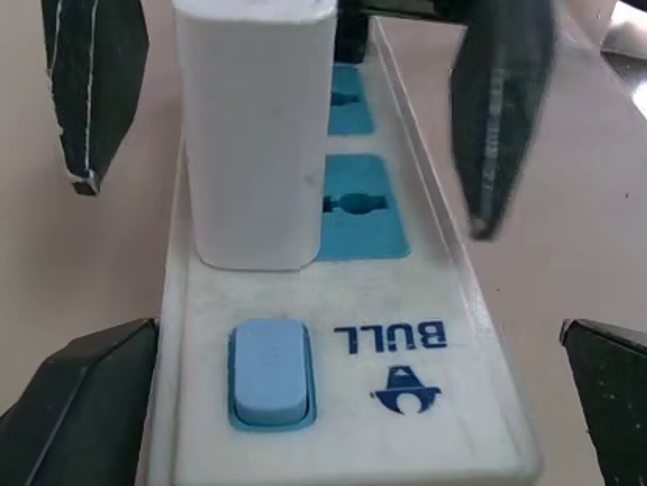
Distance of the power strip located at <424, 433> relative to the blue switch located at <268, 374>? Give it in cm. About 2.5 centimetres apart.
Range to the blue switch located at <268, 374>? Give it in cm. Estimated at 9.4 centimetres.
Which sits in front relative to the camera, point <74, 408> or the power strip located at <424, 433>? Point <74, 408>, it seems.
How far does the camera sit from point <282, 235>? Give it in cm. Somewhere near 11.0 centimetres.
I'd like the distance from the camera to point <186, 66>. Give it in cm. Roughly 9.3 centimetres.
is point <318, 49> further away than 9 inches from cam Nope
